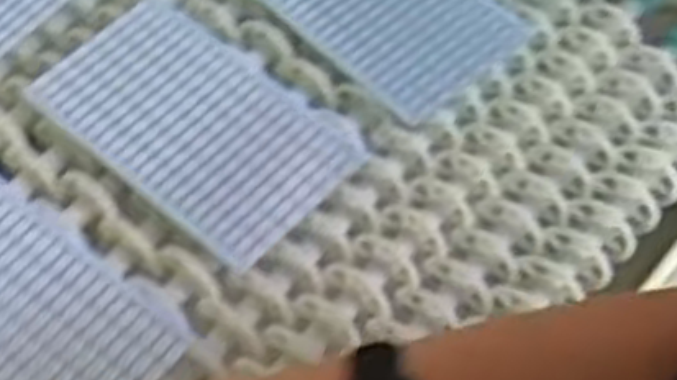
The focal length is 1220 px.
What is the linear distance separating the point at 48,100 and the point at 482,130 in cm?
24.0

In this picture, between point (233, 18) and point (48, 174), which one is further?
point (233, 18)

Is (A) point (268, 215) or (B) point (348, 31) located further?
(B) point (348, 31)

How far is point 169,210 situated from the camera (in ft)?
2.04

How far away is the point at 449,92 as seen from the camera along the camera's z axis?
68.8 cm

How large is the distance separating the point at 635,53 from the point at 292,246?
0.782ft

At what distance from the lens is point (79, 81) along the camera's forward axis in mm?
663

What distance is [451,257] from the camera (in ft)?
2.09

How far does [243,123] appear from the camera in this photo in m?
0.67

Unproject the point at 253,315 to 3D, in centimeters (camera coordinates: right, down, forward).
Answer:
(-4.3, 6.3, 61.3)

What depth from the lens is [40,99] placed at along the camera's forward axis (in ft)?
2.16

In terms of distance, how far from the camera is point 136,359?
1.888 ft

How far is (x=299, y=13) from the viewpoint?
2.312ft

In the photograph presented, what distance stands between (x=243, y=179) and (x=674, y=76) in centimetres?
25.9

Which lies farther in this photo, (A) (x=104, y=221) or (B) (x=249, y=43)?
(B) (x=249, y=43)

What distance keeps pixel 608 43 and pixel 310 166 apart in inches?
7.68

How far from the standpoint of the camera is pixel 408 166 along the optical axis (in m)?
0.67

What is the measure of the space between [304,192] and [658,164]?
0.644ft

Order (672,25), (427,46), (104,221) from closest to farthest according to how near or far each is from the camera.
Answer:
1. (104,221)
2. (427,46)
3. (672,25)

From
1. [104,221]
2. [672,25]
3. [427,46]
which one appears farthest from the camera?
[672,25]

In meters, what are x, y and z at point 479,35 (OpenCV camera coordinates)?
(0.080, -0.089, 0.708)

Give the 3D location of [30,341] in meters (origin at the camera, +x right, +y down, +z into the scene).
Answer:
(-0.147, 0.073, 0.576)

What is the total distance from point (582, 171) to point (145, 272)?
9.57 inches
